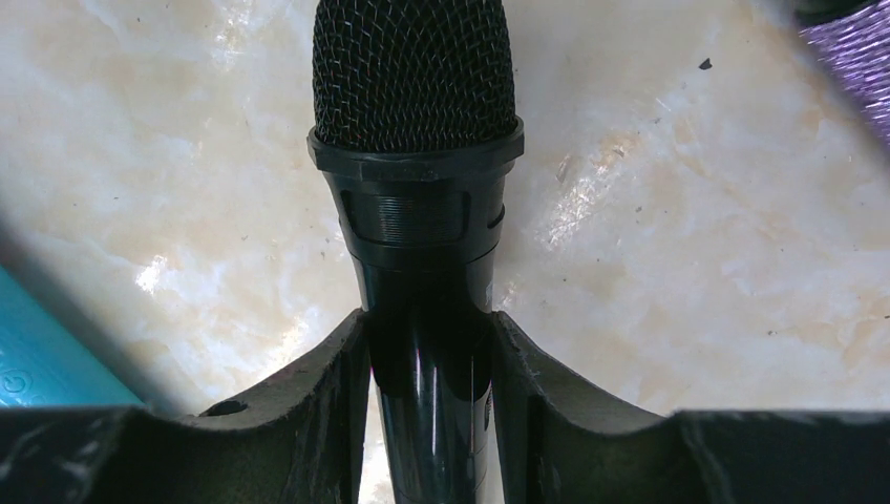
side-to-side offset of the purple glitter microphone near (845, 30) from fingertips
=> 12.0cm to the right
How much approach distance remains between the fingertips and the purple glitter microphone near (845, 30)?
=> 5.3cm
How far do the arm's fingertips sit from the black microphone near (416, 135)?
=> 6.8cm
